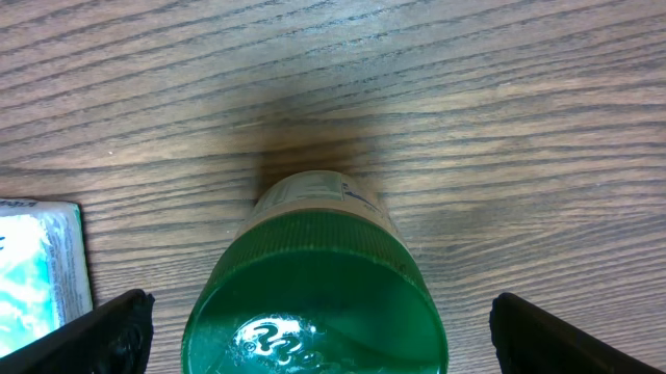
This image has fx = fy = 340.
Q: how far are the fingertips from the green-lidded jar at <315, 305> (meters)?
0.023 m
